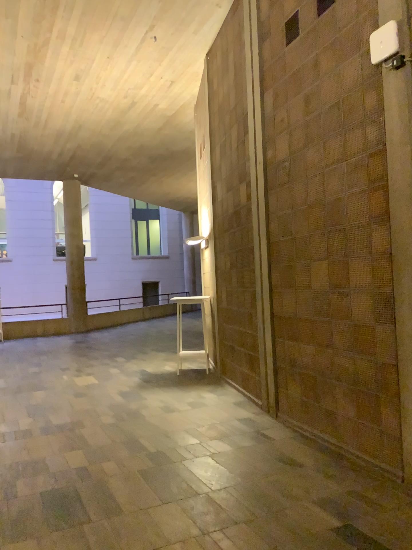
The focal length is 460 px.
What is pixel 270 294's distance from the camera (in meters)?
4.77

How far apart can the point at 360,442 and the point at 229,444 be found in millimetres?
1087

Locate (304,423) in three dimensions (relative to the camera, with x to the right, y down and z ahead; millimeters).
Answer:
(913, 1412, 4188)

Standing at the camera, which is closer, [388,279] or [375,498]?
[375,498]

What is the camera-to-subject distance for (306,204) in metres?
4.10

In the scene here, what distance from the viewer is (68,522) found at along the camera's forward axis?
277cm

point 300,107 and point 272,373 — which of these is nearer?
point 300,107

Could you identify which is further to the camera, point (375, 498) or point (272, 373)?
point (272, 373)

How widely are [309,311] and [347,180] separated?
122 centimetres

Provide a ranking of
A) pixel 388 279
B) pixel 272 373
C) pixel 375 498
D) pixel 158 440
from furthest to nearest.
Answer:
pixel 272 373 > pixel 158 440 > pixel 388 279 > pixel 375 498

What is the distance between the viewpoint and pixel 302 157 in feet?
13.6

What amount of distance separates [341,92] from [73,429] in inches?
153

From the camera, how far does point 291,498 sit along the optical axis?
2941 millimetres

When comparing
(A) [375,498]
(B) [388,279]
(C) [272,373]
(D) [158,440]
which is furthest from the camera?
(C) [272,373]

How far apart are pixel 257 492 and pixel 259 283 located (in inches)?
91.6

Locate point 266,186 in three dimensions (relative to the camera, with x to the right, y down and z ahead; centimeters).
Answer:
(65, -87, 484)

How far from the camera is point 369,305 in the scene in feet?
11.1

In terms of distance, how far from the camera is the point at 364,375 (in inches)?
136

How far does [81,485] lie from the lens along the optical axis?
10.6 feet

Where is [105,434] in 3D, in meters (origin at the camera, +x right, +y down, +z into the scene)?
(-0.94, 1.55, 4.30)

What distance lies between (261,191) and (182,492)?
3063 millimetres

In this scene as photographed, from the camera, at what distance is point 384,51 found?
9.80 feet

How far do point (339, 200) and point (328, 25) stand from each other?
144 centimetres
